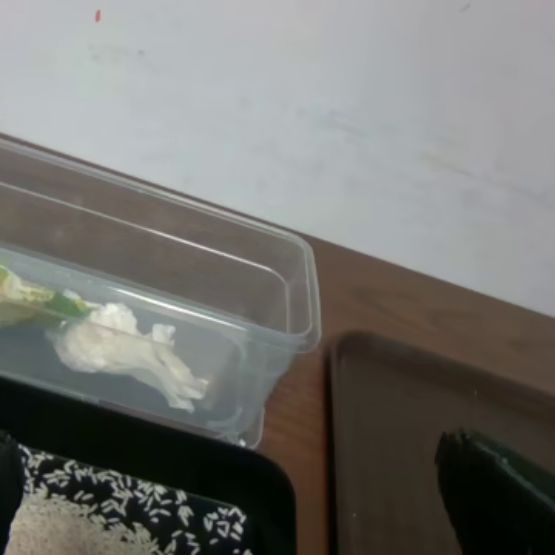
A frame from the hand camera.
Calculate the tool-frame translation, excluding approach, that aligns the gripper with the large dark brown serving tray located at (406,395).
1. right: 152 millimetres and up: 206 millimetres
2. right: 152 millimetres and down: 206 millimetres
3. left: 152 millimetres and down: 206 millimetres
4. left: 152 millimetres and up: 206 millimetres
2
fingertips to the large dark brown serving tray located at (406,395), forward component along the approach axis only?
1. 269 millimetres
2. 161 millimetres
1
